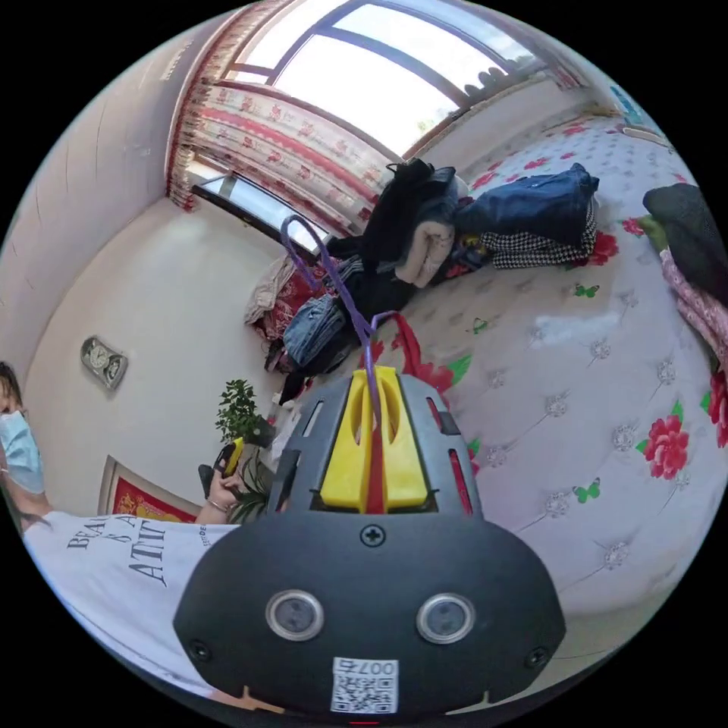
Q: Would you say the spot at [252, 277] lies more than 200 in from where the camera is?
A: No.
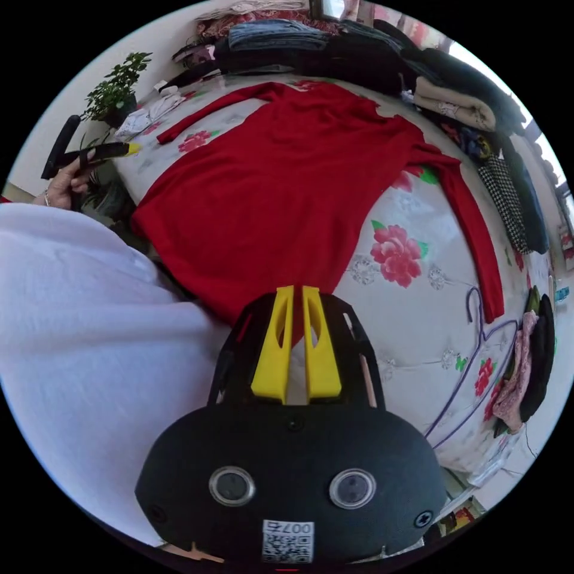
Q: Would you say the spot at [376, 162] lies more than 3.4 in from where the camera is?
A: Yes.
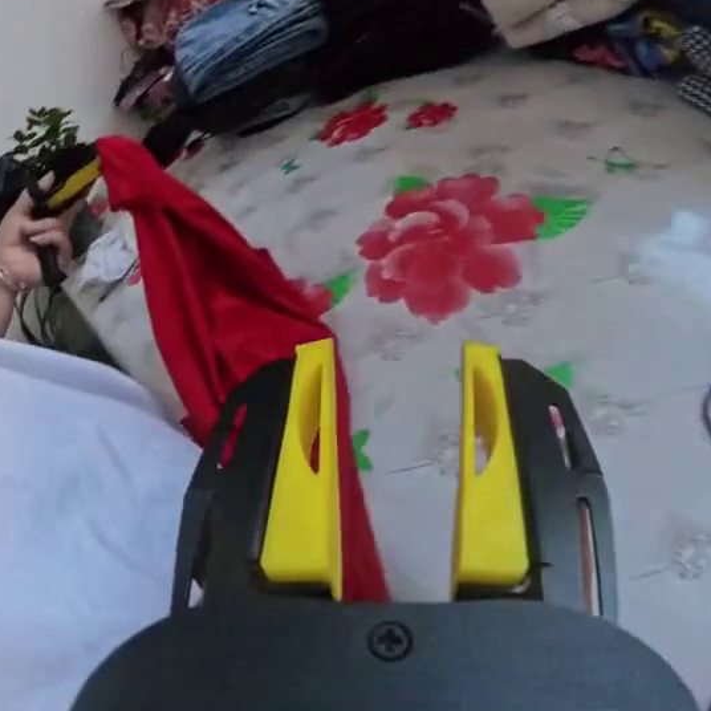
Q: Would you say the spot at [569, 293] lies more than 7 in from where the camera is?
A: Yes.
